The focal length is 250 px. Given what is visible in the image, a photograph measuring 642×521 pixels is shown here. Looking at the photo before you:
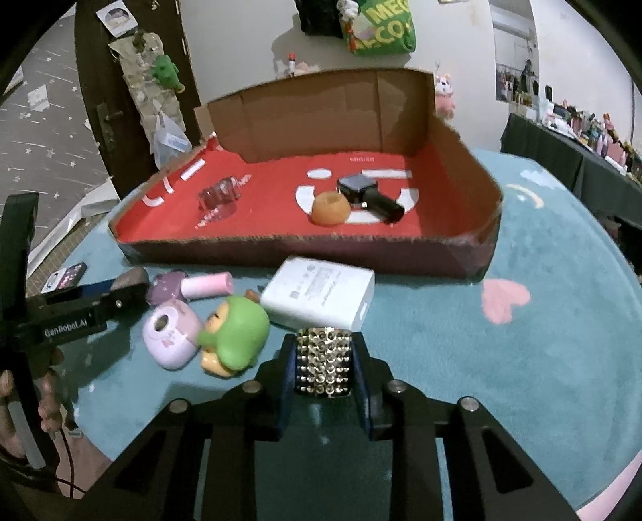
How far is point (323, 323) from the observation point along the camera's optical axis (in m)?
0.129

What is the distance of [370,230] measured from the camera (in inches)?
8.11

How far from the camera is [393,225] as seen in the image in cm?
20.7

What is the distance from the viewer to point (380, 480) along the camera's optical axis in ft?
0.271

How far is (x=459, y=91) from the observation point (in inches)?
32.89

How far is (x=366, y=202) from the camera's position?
0.733ft

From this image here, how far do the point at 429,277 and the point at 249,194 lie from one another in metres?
0.238

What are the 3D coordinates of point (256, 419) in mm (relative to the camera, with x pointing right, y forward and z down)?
(-20, 64, 43)

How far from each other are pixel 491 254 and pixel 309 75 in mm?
330

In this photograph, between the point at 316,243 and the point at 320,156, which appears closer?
the point at 316,243

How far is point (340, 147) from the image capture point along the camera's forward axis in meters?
0.342

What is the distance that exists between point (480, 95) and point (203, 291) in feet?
4.854

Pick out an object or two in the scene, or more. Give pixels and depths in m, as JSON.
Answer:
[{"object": "gold studded cuff", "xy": [324, 367], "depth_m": 0.101}, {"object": "white charger", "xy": [319, 297], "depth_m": 0.136}, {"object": "pink heart", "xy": [504, 299], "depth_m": 0.139}]

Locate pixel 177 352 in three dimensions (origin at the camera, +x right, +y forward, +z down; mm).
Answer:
(-86, 125, 45)

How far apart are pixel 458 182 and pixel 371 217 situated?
3.46 inches

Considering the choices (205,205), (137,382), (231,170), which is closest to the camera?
(137,382)

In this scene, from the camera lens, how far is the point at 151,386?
12.8 cm

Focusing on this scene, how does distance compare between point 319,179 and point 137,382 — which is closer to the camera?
point 137,382
